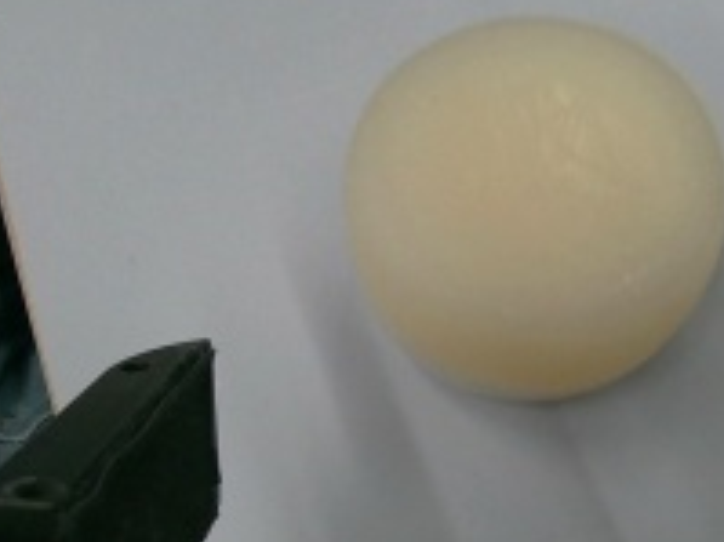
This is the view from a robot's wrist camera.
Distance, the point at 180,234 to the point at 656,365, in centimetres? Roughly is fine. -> It's about 10 centimetres.
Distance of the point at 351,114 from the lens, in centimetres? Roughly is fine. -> 18 centimetres or so.
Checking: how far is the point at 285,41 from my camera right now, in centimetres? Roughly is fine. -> Its depth is about 19 centimetres.
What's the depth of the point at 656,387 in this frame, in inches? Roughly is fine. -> Looks like 6 inches.
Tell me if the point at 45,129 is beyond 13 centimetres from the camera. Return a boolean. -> true
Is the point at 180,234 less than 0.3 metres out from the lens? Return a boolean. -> true
